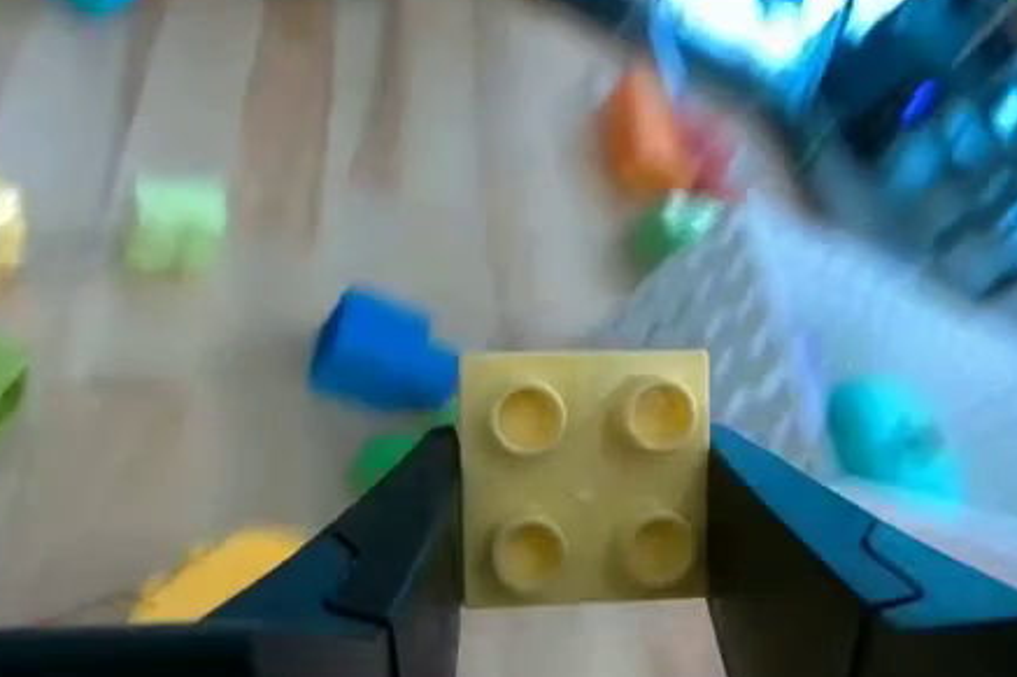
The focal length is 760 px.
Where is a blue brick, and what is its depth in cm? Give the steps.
Position in the image: (380, 366)
Endpoints: (374, 405), (403, 304)
Apparent size = √((403 − 374)² + (405 − 304)²) = 105 px
True size ≈ 4.4 cm
Depth = focal length × true size / apparent size = 760 × 4.4 / 105 = 31.8 cm
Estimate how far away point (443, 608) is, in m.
0.080
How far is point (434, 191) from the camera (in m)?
0.416
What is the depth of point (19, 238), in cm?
25.7
